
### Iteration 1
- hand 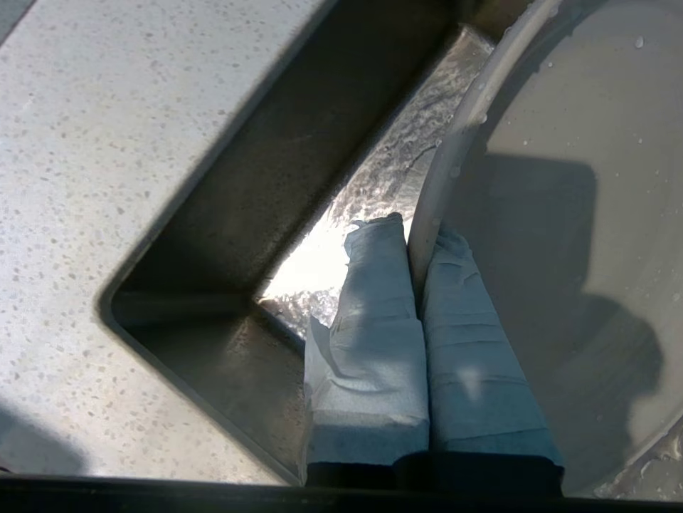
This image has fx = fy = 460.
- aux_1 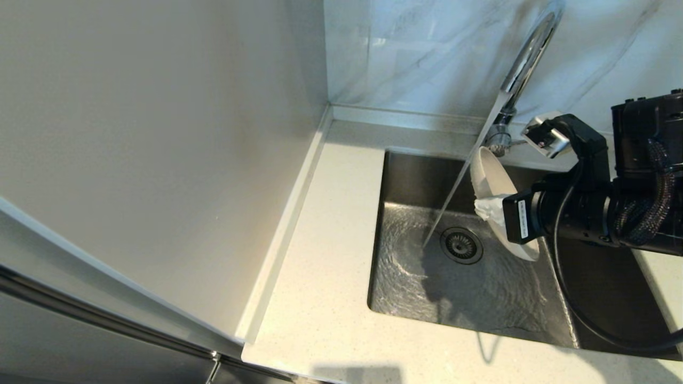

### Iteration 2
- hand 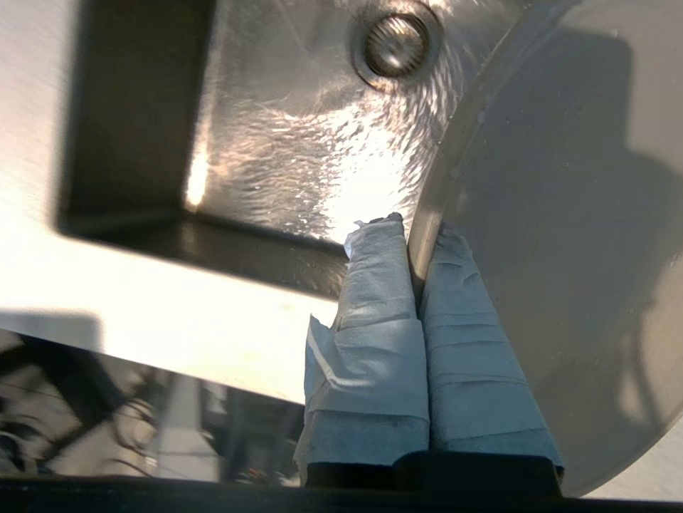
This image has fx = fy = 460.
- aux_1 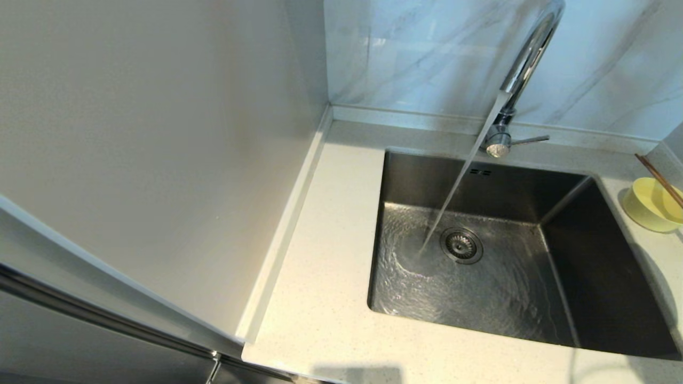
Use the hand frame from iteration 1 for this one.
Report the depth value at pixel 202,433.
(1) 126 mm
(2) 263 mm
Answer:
2
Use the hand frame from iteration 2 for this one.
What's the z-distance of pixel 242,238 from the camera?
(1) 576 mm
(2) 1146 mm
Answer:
1
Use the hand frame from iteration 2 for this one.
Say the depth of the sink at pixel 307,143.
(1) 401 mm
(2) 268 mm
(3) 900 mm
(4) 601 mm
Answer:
4
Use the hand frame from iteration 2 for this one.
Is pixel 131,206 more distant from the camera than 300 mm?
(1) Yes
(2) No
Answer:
1
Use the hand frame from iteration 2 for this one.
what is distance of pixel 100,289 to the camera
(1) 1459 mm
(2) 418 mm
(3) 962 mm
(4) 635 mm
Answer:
2
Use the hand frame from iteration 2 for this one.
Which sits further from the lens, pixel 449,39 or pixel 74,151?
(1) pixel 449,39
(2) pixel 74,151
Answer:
1
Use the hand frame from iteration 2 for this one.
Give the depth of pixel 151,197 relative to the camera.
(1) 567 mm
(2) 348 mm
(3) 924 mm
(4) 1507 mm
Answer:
1
